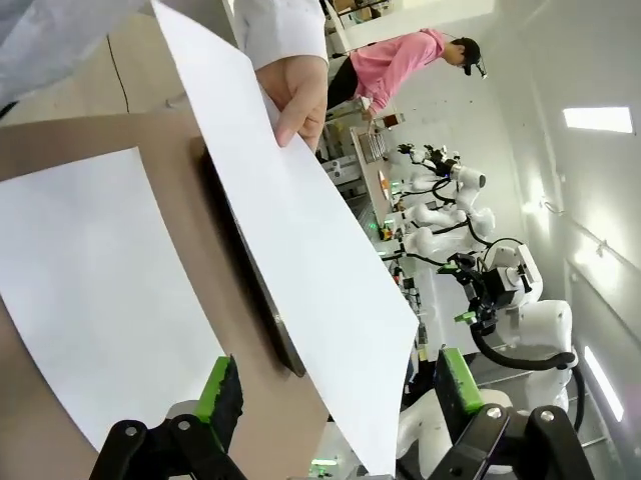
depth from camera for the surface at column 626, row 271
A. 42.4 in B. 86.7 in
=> B.
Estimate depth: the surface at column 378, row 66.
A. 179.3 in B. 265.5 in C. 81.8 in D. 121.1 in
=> C.
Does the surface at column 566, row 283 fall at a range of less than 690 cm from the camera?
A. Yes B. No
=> A.
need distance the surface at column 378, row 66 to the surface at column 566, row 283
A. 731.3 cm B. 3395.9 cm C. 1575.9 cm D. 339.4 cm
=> D.
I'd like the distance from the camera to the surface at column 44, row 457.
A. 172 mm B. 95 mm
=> A.
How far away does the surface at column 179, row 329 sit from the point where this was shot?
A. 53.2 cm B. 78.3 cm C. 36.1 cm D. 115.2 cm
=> C.
